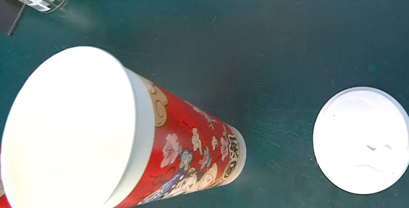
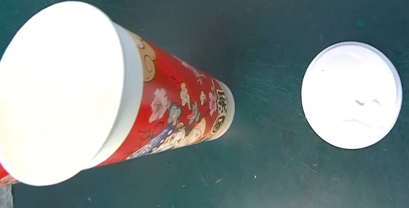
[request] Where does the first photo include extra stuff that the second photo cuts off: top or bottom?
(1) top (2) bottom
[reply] (1)
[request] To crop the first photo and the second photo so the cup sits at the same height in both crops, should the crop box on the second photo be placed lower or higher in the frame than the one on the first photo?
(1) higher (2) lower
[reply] (1)
